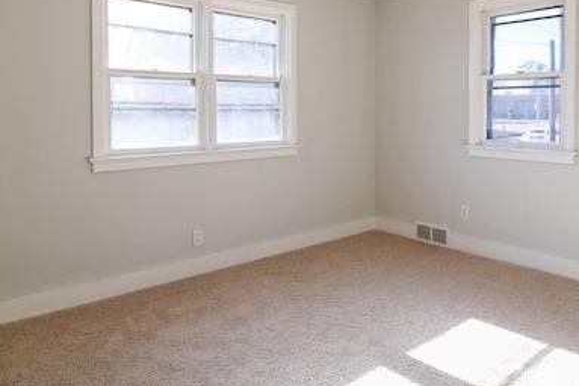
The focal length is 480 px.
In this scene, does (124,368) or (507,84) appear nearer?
(124,368)

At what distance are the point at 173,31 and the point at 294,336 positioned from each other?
245 cm

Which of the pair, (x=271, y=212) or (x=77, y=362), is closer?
(x=77, y=362)

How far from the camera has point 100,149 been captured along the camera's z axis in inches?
137

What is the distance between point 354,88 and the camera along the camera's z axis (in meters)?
4.86

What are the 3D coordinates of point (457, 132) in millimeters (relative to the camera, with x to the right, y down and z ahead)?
(1571, -565, 4262)

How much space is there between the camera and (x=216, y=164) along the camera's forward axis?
159 inches

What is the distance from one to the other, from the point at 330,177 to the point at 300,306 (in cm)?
177

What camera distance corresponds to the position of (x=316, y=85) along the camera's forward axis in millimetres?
4559

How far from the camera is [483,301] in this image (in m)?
3.23

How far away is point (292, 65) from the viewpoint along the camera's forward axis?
4.33 m

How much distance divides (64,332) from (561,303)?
10.4 ft

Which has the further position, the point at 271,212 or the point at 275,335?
the point at 271,212

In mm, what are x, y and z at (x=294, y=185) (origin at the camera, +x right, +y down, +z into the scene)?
(56, -81, 4538)

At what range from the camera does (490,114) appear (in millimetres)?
4046

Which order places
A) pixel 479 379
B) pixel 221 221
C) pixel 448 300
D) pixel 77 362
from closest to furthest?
pixel 479 379
pixel 77 362
pixel 448 300
pixel 221 221

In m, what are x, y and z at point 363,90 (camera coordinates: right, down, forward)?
(0.79, -1.10, 4.94)

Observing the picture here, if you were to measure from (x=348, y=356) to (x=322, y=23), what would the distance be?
3.14 meters

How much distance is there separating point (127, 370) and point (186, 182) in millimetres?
1591

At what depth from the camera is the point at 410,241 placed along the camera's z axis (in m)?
4.74

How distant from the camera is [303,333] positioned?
293 centimetres

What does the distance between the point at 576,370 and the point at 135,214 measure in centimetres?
300

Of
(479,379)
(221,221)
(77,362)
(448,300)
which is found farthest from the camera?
(221,221)
